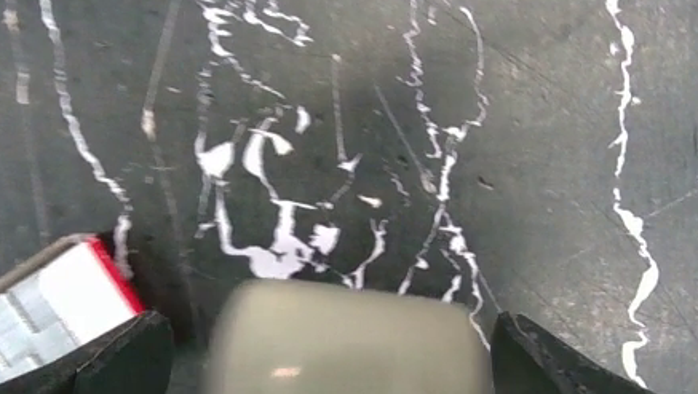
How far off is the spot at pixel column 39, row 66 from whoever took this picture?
Around 17.9 centimetres.

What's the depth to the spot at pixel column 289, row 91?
The spot at pixel column 289, row 91 sits about 17.5 centimetres away.

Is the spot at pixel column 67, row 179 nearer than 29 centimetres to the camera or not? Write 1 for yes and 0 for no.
1

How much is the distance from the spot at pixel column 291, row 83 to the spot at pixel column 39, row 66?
The distance is about 6.5 centimetres.

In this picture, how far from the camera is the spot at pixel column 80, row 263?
The depth is 16.9 centimetres.

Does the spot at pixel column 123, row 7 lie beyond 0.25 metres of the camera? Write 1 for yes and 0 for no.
0

